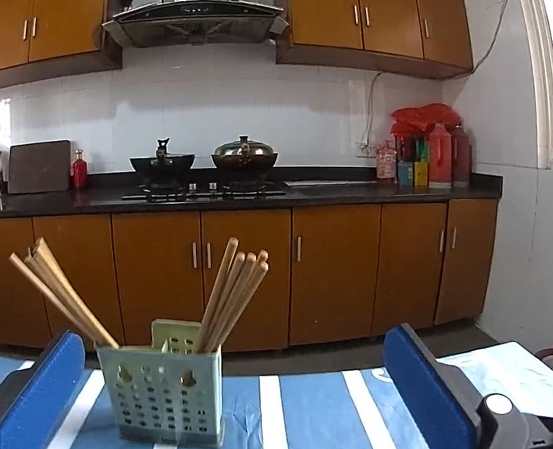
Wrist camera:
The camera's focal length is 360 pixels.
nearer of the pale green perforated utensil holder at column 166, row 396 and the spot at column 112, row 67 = the pale green perforated utensil holder at column 166, row 396
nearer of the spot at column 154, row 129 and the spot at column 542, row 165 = the spot at column 542, row 165
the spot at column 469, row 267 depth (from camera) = 1.71 meters
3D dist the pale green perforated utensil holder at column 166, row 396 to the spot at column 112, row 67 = 1.87 meters
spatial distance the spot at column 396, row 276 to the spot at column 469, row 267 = 0.46 meters
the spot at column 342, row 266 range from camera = 1.58 meters
